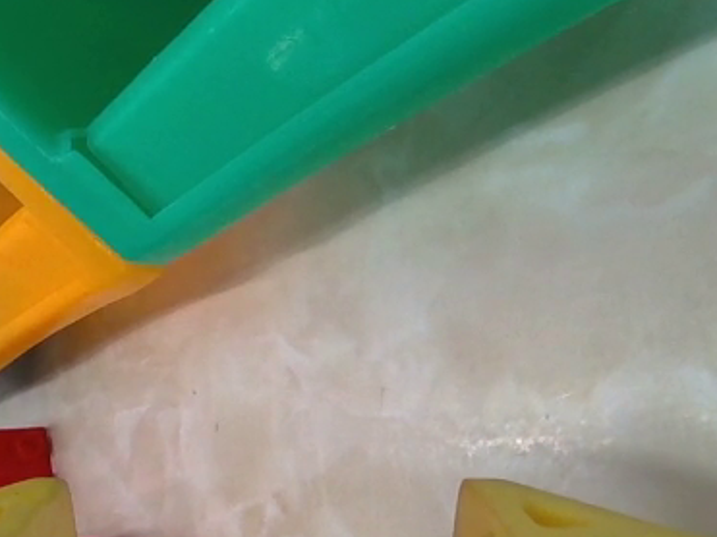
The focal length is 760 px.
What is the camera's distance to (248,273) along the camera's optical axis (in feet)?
0.562

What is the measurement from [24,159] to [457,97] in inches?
3.04

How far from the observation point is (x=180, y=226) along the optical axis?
13.0cm

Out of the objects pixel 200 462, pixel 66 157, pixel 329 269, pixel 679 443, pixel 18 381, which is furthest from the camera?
pixel 18 381

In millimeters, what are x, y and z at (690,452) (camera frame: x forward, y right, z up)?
(100, 40, -23)

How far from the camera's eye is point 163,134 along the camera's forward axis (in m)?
0.118

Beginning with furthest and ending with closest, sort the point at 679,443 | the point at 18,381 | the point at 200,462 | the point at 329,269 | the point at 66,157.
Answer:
the point at 18,381 → the point at 200,462 → the point at 329,269 → the point at 66,157 → the point at 679,443

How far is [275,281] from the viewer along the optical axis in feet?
0.538

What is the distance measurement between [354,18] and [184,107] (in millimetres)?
33

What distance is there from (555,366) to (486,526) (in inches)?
1.37

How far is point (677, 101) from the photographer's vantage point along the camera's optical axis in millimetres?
103

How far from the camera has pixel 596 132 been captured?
111 mm

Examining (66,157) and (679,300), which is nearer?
(679,300)

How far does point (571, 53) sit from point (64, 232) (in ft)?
0.319

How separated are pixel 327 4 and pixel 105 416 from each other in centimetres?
16.4

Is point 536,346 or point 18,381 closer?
point 536,346

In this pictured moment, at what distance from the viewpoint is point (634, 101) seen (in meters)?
0.107

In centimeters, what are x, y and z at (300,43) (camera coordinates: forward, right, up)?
(9.8, -0.8, 3.0)

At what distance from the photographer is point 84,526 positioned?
0.226 m

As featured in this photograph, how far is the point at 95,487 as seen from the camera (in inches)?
8.76

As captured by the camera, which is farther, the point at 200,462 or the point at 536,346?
the point at 200,462

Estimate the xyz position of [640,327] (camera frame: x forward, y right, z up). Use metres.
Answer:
(0.106, 0.037, -0.008)

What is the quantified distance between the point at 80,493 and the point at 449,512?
14.8 centimetres
